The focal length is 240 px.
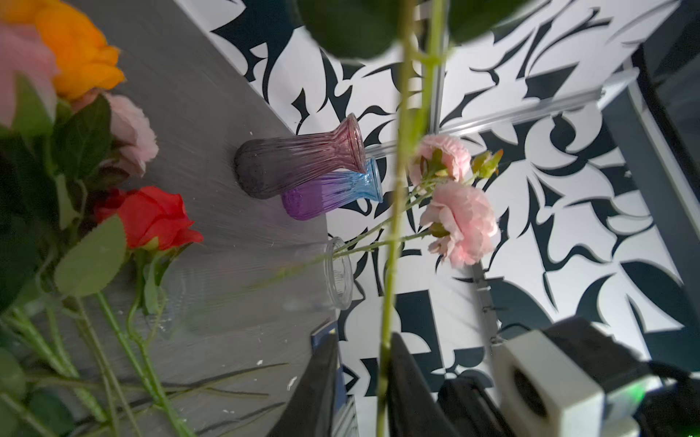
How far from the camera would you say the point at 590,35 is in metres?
0.580

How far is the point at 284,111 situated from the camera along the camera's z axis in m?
0.664

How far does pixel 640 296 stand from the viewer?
0.646 meters

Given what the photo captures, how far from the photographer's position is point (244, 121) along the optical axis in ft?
1.558

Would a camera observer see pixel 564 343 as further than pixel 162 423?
No

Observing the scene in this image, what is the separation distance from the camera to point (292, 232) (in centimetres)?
58.8

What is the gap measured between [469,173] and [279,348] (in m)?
0.423

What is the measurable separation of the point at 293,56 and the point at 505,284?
2.621 feet

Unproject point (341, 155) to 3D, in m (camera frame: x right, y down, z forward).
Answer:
(-0.029, -0.082, 0.399)

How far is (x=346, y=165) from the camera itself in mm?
411

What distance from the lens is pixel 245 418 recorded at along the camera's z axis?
0.342m

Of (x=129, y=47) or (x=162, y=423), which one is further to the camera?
(x=129, y=47)

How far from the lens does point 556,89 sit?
0.753 meters

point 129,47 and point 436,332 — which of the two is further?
point 436,332

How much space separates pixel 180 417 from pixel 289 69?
57.8cm

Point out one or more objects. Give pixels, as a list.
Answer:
- clear glass vase [337,272]

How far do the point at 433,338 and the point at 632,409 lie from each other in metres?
0.711

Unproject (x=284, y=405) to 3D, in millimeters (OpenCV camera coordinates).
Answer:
(-132, 323, 429)
